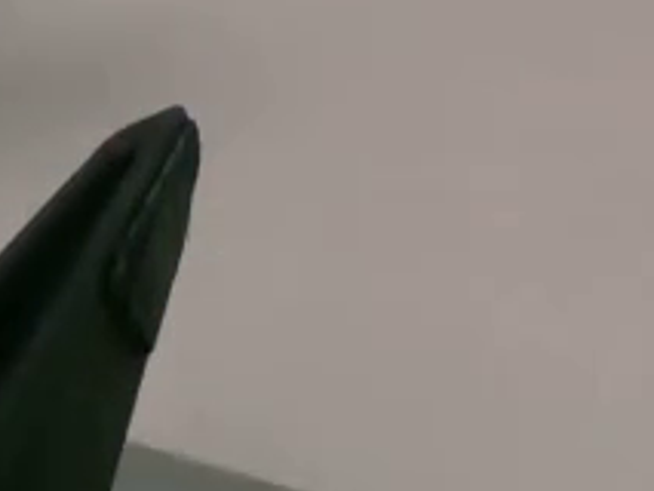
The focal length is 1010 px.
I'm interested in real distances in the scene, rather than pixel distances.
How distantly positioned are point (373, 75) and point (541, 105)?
0.090m

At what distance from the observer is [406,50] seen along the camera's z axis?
1.759 ft

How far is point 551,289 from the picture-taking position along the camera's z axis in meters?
0.417

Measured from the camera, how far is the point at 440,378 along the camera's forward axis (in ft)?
1.293

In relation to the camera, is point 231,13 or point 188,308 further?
point 231,13

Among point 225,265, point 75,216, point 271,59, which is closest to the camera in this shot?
point 75,216

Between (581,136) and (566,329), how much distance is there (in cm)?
11.8

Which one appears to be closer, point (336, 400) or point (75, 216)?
point (75, 216)

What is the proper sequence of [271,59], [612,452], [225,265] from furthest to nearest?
[271,59] → [225,265] → [612,452]

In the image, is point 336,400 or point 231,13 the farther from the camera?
point 231,13

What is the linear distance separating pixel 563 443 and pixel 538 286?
7.5 cm

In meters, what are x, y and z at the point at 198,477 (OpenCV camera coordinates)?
(-0.044, 0.083, 0.385)

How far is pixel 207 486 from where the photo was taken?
38.6cm

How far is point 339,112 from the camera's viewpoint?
50.7cm

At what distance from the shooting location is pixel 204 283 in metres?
0.439

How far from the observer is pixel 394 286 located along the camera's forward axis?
16.82 inches

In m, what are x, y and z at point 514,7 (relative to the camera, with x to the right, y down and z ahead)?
(0.105, -0.135, 0.555)

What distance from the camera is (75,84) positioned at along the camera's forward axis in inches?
21.39

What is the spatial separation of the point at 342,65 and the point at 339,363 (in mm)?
191

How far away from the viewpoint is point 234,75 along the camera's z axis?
535mm

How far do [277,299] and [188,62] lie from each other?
6.92 inches

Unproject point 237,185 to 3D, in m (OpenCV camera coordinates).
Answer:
(-0.039, -0.028, 0.478)

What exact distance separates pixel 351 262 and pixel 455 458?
10.5 cm
